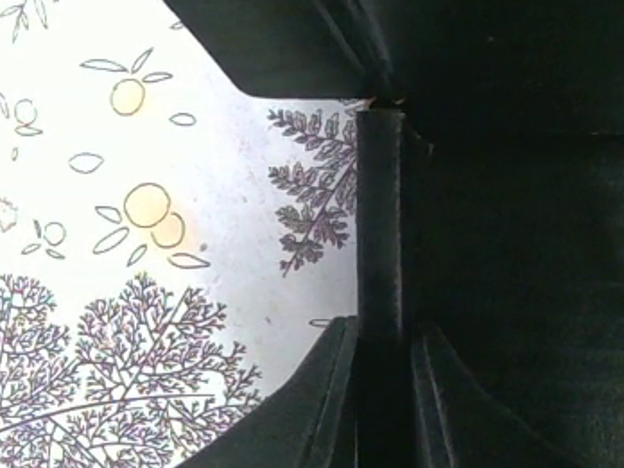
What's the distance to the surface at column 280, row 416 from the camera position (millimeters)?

96 millimeters

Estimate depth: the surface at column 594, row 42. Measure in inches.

4.1 inches

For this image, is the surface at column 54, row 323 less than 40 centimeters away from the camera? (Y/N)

Y

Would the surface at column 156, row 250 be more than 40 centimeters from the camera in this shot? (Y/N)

N

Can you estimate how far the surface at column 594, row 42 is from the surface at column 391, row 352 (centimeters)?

6.2 centimeters

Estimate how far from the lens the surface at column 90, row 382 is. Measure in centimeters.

17.9 centimeters

